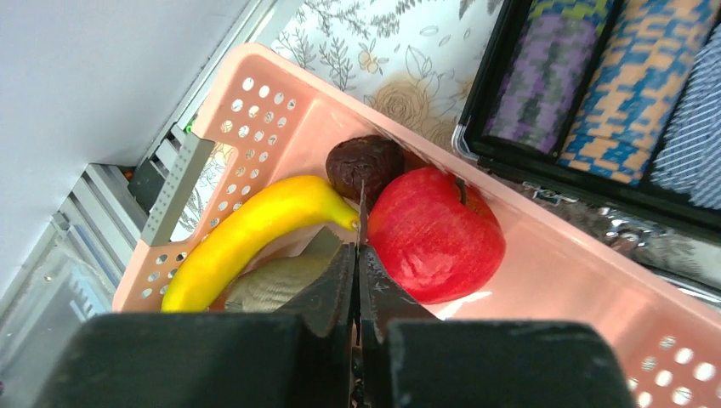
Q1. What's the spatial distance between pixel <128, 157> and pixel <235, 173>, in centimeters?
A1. 21.7cm

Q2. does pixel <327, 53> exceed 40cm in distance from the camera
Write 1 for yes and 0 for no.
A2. 0

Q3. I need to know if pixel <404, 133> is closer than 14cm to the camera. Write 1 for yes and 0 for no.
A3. 0

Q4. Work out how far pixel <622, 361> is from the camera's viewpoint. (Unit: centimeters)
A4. 21.5cm

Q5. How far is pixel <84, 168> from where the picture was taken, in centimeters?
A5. 37.0cm

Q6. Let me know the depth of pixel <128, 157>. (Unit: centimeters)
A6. 39.6cm

